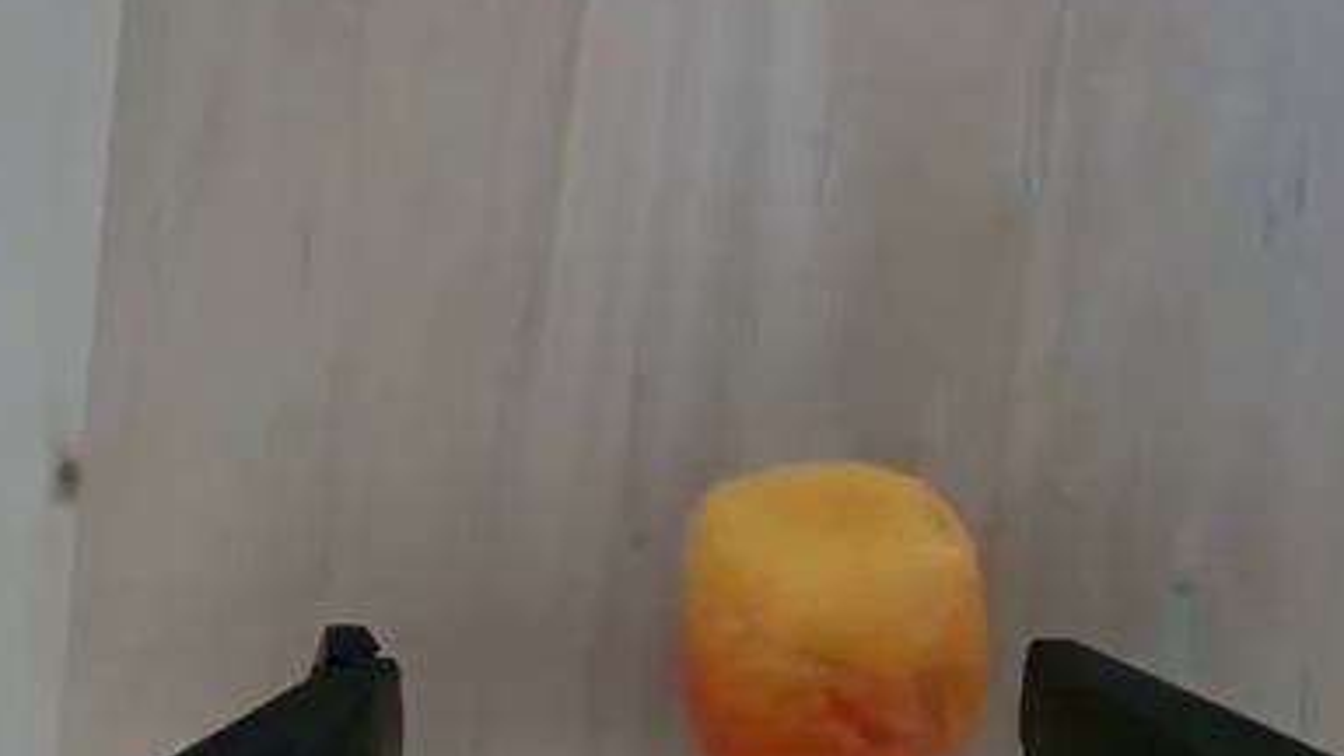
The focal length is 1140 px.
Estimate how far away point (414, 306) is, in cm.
11.4
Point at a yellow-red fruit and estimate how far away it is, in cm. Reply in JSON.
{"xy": [831, 607], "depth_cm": 8.8}
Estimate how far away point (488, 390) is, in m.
0.114
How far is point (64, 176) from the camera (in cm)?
11.5
